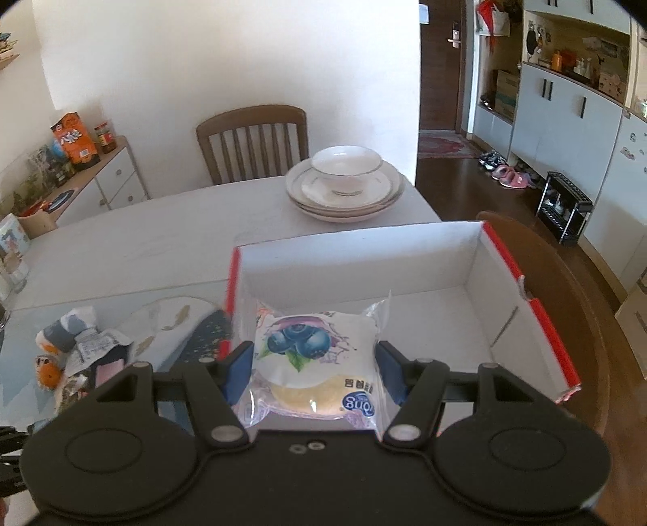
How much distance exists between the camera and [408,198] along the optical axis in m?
0.533

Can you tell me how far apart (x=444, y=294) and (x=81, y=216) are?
1.088 metres

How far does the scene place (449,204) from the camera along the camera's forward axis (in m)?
1.825

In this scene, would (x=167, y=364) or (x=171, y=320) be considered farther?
(x=171, y=320)

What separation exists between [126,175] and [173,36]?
2.083 feet

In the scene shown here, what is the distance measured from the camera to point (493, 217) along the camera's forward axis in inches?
17.81

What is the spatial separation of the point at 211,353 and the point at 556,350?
14.43 inches

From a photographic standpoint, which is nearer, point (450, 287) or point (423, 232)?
point (423, 232)

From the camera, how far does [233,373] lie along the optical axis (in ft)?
0.345

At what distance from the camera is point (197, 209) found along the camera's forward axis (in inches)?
22.75

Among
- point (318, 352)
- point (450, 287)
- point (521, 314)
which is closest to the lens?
point (318, 352)

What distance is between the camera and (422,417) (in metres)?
0.062

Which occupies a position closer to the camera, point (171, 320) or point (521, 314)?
point (521, 314)

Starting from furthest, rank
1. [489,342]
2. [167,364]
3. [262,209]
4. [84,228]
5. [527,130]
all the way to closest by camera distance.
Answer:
[527,130] → [84,228] → [262,209] → [167,364] → [489,342]

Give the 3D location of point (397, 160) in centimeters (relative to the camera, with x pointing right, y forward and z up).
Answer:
(37.2, 128.8, 53.5)

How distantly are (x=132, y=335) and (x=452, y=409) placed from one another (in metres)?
0.417

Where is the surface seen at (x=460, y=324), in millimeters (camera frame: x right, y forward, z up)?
(176, 335, -58)

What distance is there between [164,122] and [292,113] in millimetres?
564

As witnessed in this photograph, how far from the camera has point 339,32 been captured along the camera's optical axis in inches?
33.74

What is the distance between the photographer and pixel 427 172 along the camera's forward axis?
6.956ft

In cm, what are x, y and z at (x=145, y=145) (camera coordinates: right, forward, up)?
(-76.9, 110.2, 58.7)

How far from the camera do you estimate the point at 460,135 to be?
2621mm

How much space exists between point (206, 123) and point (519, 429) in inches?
49.82
